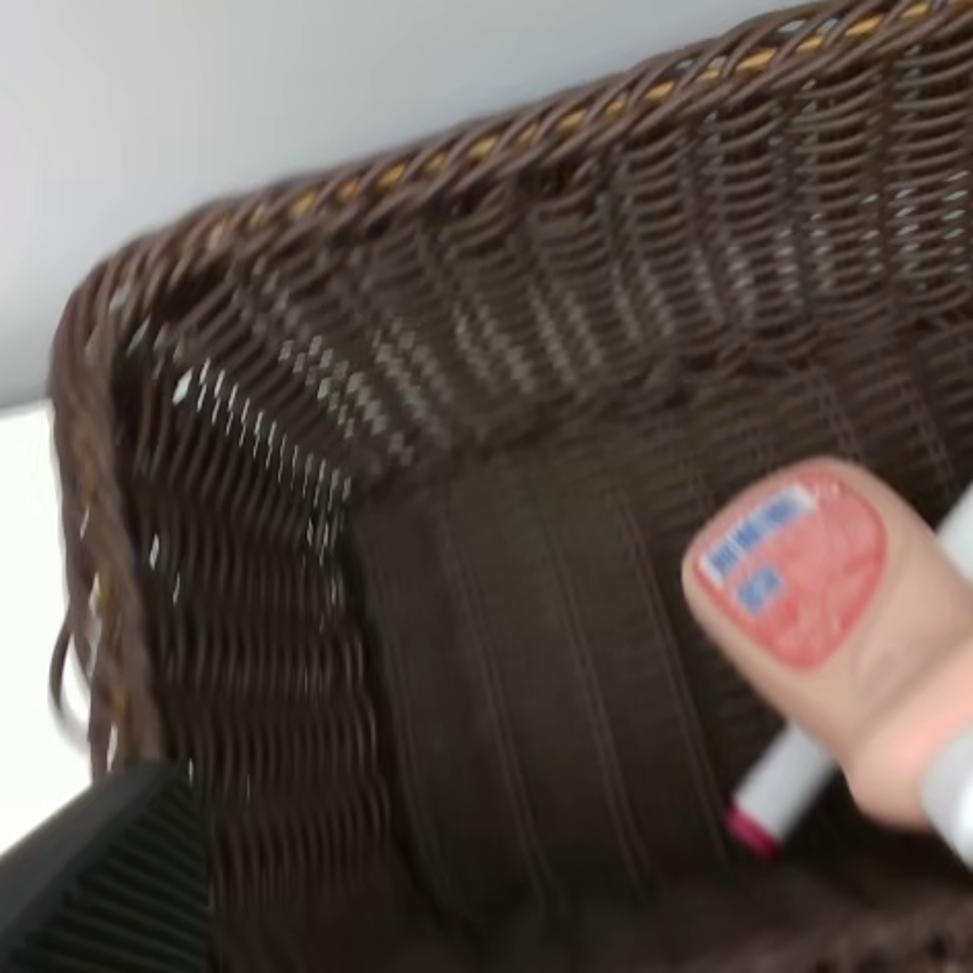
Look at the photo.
How far am I from the pink bottle, measured at the fingertips (mm)? A rough figure will do. Answer in JSON.
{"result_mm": 157}
can u tell if the dark basket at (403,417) is left or right of gripper
Answer in JSON.
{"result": "left"}
Give the along-axis distance from the fingertip plane to the dark basket. Report lengths in mm. A rough figure will do. Answer in JSON.
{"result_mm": 214}
